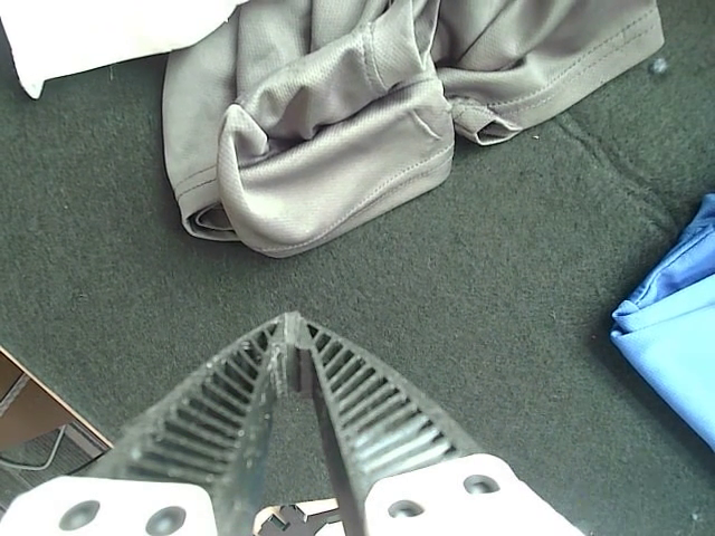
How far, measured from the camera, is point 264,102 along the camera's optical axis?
0.607 ft

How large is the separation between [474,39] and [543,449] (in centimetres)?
20.5

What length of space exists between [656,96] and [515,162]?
0.219ft

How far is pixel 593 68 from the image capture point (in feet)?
0.759

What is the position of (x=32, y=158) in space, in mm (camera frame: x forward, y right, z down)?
(261, -159, -53)

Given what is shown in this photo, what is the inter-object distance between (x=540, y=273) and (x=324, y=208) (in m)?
0.113

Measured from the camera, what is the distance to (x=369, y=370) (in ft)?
0.356

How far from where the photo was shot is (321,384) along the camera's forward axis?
0.351ft

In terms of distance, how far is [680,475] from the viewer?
0.841 ft

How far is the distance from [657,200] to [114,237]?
269 millimetres

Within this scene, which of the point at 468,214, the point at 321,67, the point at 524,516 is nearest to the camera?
the point at 524,516

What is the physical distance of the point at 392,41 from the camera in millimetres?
188

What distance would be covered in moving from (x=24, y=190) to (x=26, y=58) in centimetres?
7.1

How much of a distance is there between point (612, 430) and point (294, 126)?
0.713 ft

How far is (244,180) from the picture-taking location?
20.3cm

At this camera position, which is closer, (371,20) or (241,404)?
(241,404)

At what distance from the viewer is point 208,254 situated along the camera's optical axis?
10.51 inches

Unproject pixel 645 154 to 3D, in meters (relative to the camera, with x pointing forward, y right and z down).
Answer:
(0.237, 0.140, -0.050)

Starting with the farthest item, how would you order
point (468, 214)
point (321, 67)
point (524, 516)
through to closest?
point (468, 214), point (321, 67), point (524, 516)

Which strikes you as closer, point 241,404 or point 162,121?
point 241,404

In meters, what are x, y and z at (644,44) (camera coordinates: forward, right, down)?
(0.228, 0.134, -0.097)

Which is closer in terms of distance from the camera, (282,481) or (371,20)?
(371,20)

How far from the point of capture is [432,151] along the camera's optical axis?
237 mm
